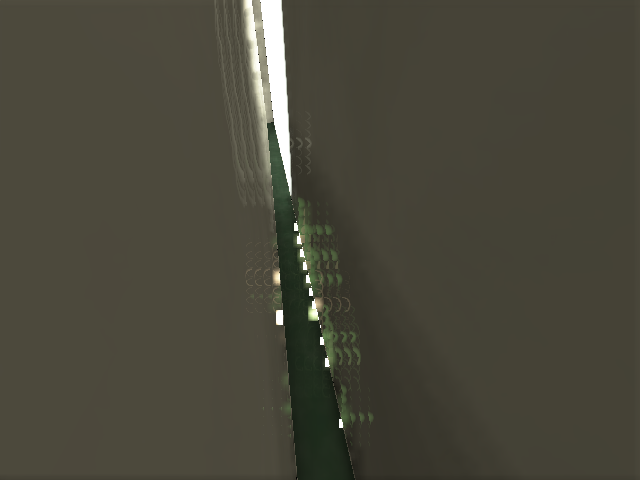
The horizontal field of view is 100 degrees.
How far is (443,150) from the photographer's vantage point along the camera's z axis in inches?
4.64

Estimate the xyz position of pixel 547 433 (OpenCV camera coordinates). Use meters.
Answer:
(0.071, 0.061, 0.084)

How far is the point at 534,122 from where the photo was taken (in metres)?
0.08

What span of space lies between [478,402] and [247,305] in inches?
4.93

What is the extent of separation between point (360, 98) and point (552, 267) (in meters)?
0.19

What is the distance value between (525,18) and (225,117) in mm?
147

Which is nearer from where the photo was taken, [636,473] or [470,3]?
[636,473]

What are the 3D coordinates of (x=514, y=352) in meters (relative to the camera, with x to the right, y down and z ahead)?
(0.067, 0.039, 0.093)

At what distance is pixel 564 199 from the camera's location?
0.231 ft

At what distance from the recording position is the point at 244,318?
0.15 meters

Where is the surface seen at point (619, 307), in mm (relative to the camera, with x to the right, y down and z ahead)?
(69, 16, 62)

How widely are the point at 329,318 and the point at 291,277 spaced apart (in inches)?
15.39

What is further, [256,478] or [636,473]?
[256,478]

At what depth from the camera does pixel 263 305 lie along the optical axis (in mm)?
258

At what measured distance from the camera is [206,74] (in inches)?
4.90

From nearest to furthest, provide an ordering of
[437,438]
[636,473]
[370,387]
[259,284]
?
[636,473] < [437,438] < [259,284] < [370,387]

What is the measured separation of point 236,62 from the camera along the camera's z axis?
281 mm

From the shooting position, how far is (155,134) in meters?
0.06

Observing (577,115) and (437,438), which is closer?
(577,115)

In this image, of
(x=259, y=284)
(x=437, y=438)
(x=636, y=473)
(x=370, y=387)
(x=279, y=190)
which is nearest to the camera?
(x=636, y=473)

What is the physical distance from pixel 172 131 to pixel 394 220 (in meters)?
0.14

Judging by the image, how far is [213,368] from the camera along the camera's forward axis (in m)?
0.08

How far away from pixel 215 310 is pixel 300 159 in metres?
0.69
